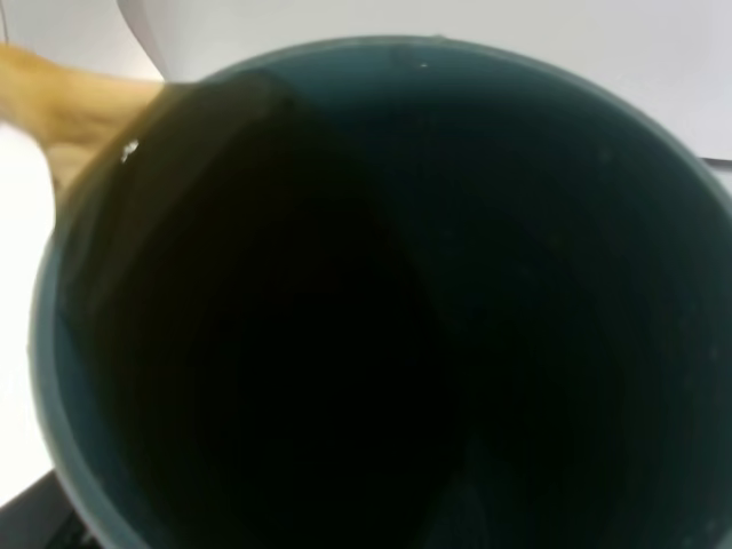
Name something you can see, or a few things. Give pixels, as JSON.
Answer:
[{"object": "teal cup", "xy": [641, 229]}]

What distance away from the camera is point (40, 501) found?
0.084 meters
